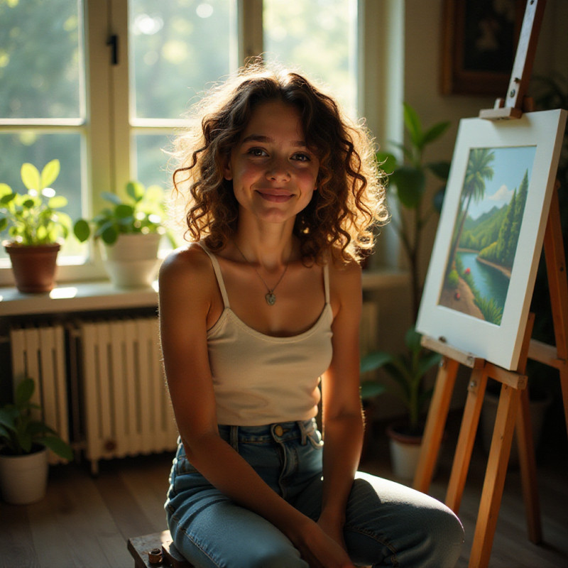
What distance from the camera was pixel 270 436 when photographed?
1468mm

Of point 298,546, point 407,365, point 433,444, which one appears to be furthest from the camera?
point 407,365

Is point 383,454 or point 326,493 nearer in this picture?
point 326,493

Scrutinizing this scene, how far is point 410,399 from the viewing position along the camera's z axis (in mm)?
2682

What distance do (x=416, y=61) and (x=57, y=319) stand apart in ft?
5.91

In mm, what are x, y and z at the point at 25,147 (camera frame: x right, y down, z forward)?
(-959, -508, 2518)

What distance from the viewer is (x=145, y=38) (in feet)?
8.48

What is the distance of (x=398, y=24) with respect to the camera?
2.80 m

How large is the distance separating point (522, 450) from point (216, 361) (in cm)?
110

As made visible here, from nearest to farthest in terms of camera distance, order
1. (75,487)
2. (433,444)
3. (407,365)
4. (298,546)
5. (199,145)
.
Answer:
(298,546) → (199,145) → (433,444) → (75,487) → (407,365)

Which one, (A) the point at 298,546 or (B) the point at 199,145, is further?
(B) the point at 199,145

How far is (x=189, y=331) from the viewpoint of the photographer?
4.58 ft

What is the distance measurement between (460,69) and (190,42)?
1.15 m

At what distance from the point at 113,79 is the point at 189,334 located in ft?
4.99

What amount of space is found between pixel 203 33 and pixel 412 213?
114 cm

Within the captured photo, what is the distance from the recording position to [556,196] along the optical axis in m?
1.75

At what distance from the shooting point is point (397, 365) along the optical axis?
2.68m

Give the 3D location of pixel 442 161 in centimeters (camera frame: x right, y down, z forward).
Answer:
(68, -53, 291)

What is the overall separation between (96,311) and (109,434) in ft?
1.62

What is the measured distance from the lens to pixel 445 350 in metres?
1.97

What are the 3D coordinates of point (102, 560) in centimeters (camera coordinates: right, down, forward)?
(-53, 81, 197)

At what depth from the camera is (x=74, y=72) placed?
2539 millimetres
